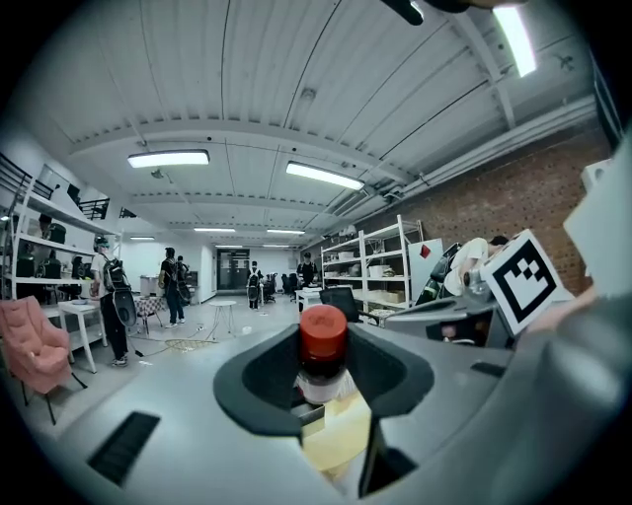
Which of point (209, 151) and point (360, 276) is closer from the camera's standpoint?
point (209, 151)

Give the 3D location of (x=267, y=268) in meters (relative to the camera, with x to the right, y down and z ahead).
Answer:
(-1.926, 0.676, 5.439)

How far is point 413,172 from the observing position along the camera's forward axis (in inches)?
94.59

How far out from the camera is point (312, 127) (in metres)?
1.580

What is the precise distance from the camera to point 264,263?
17.771 feet

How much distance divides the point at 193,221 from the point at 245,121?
4.347 m

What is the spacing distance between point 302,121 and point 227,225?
4463 millimetres

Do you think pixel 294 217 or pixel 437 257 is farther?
pixel 294 217

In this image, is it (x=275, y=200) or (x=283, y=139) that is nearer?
(x=283, y=139)

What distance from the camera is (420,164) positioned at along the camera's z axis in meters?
2.156

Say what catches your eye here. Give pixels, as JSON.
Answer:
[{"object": "bottle", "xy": [321, 348]}]

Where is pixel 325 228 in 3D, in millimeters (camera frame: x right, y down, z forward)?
(257, -812, 5291)

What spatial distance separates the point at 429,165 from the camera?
2146 millimetres

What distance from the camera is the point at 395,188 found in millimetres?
2506

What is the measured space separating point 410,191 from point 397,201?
1.650ft

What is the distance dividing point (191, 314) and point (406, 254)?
5411mm

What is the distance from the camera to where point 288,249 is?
5.842m

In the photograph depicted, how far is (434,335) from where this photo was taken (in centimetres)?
12.1
